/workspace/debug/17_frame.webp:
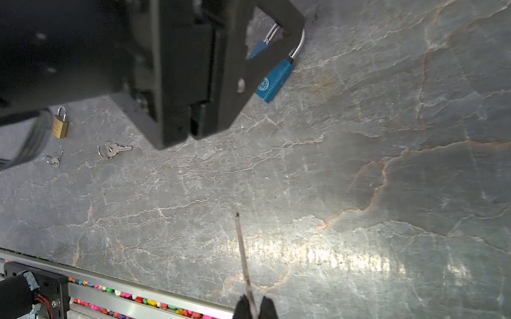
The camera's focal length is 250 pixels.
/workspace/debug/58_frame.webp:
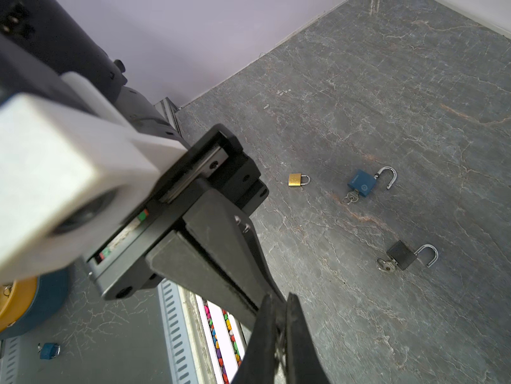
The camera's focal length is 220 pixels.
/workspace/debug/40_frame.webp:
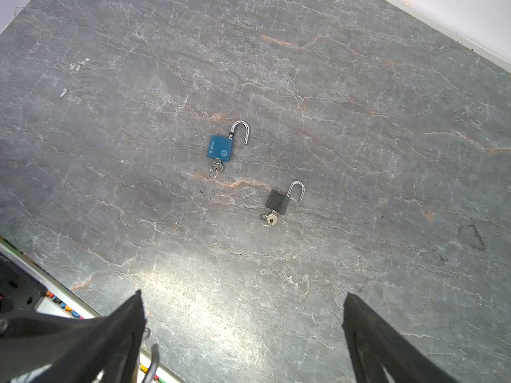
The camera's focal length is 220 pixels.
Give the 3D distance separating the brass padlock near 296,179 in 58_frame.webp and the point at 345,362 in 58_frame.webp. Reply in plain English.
Roughly 27.8 cm.
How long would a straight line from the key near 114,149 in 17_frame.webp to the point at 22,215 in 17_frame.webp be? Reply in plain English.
Approximately 28.5 cm.
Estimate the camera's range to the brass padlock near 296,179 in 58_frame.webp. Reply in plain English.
Roughly 41.6 cm.
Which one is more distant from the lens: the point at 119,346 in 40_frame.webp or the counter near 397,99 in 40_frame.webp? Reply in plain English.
Farther: the counter near 397,99 in 40_frame.webp
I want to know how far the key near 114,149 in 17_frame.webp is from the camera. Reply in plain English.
About 31.6 cm from the camera.
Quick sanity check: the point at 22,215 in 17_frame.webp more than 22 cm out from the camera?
Yep
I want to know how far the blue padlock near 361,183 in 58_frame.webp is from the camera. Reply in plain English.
Maybe 36.4 cm.
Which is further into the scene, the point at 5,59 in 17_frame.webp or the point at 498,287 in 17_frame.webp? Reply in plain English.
The point at 498,287 in 17_frame.webp, I'd say.
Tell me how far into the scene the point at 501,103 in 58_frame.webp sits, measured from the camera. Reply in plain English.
33.5 cm or so.
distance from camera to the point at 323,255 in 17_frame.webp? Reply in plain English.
That's 20.2 cm.
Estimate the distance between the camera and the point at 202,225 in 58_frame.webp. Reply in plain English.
It's roughly 10.9 cm from the lens.
